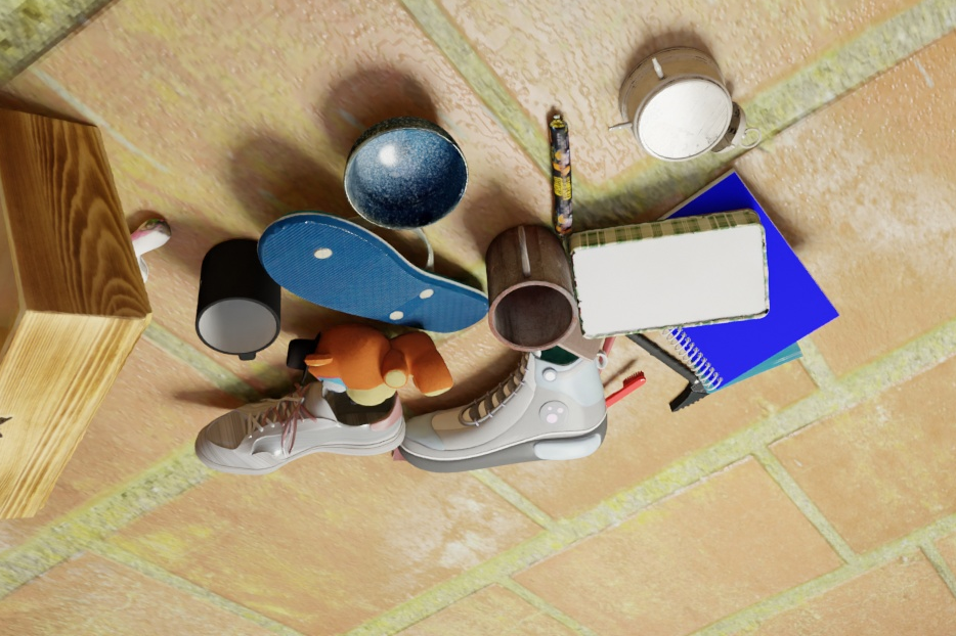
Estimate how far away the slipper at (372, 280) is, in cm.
95.7
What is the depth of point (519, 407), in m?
1.064
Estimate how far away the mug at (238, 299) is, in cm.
93.6
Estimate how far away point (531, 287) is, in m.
0.911
